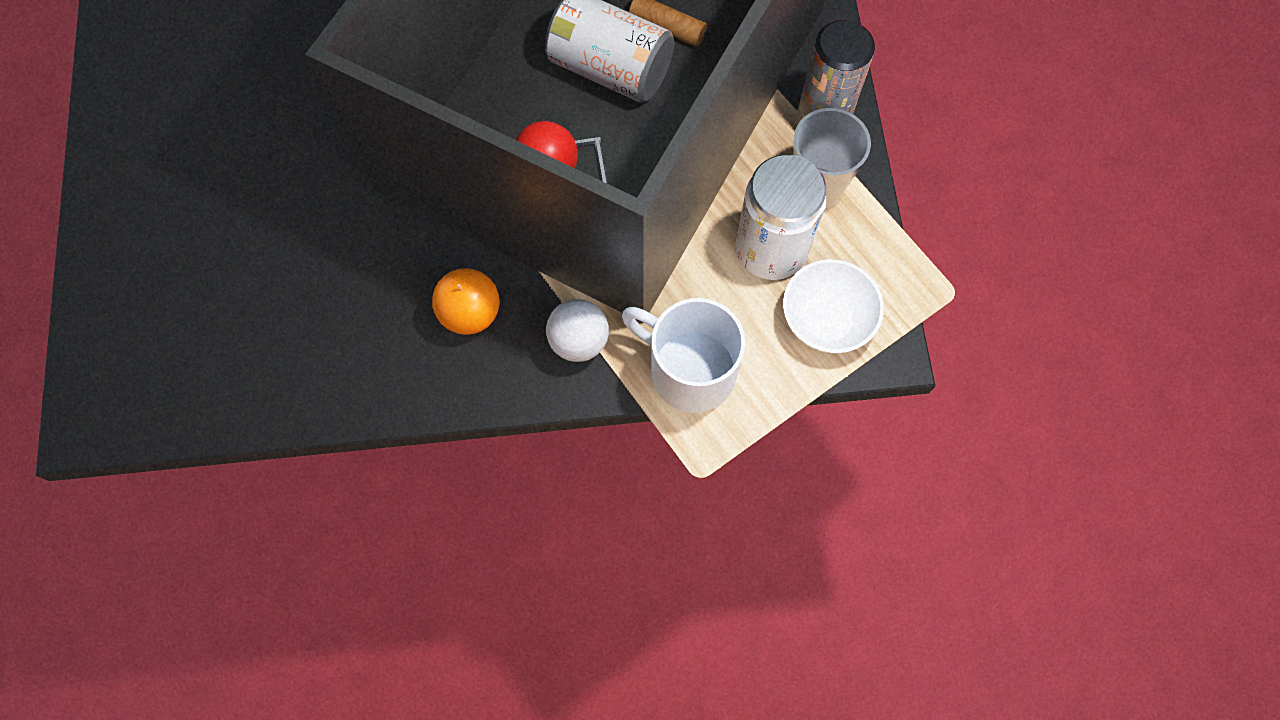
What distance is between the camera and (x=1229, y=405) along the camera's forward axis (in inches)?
65.15

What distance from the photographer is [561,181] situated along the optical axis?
2.536ft

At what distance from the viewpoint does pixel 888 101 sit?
1.84 metres

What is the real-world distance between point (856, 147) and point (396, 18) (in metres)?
0.43

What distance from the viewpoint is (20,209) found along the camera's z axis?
1778 mm

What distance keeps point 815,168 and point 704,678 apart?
0.91 metres

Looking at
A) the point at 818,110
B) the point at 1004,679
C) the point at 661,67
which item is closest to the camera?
the point at 818,110

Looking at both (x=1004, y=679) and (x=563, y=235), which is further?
(x=1004, y=679)

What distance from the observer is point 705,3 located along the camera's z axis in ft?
3.53

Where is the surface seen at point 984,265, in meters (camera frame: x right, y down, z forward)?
(0.584, -0.160, 1.737)

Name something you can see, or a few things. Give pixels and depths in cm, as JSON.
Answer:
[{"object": "cup", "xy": [833, 147], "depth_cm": 97.8}, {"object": "bowl", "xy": [833, 306], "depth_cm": 96.4}]

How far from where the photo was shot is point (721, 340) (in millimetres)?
946

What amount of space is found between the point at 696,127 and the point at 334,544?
1063 millimetres

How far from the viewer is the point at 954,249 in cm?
174.7

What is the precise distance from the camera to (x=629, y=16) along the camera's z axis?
0.99 meters

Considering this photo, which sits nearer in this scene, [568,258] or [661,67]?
[568,258]

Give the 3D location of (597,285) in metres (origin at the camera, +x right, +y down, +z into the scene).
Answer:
(-0.039, -0.068, 0.935)

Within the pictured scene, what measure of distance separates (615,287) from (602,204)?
152 millimetres
